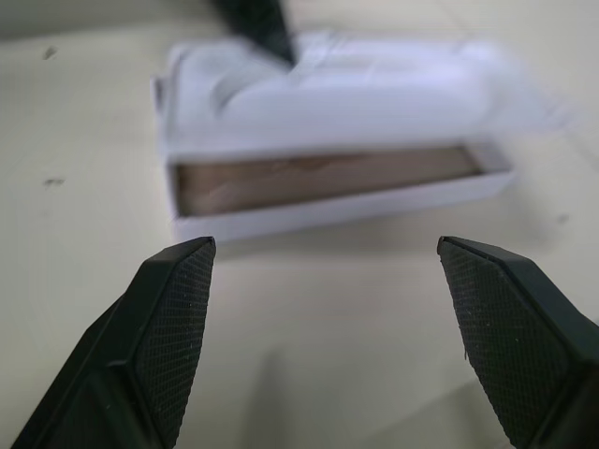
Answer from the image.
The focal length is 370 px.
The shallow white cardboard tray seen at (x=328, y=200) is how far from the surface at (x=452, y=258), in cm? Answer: 9.1
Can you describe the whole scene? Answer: A white box with a raised lid and a brownish interior sits on a pale surface with a few small dark marks. Two dark, textured gripper fingers reach in from the lower left and lower right. A blurry dark object comes in from the top, above the box.
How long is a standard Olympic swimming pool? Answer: A standard Olympic swimming pool is 50 metres long.
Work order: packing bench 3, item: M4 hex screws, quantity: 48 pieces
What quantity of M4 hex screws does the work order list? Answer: The work order lists 48 pieces.
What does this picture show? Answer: It shows a blurry, partly open white box on a pale surface, with two dark gripper fingers in the foreground.
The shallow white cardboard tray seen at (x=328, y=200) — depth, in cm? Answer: 18.1
